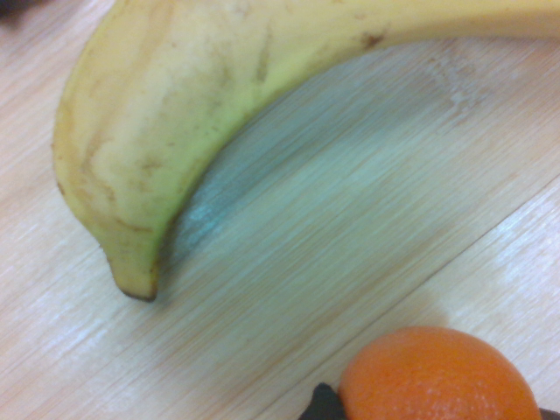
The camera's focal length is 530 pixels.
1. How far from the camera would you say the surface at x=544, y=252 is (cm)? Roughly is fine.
19
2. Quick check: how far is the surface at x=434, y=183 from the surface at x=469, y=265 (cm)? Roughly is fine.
3
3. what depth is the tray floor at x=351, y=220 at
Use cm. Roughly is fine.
19
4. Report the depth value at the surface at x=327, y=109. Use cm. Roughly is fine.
19
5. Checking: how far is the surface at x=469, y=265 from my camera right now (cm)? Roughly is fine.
19
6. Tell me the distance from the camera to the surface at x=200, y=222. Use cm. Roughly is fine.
19
